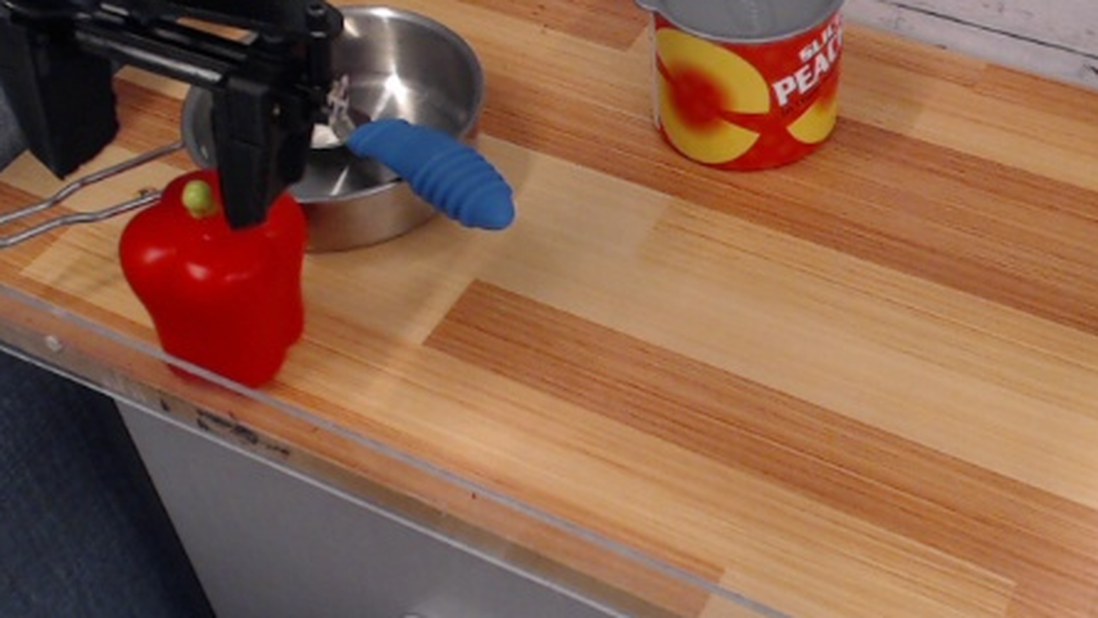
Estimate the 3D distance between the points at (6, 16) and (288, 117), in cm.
7.2
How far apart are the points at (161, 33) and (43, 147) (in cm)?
5.0
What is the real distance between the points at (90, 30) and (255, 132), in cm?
5.2
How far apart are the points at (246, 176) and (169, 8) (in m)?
0.046
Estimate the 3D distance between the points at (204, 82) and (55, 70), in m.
0.043
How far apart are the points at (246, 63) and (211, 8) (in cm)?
1.6
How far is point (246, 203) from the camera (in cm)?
38.4
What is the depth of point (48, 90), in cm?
38.4
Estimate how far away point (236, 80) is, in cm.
36.0
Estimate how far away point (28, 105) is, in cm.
38.5
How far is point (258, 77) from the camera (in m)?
0.360
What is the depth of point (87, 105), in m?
0.404
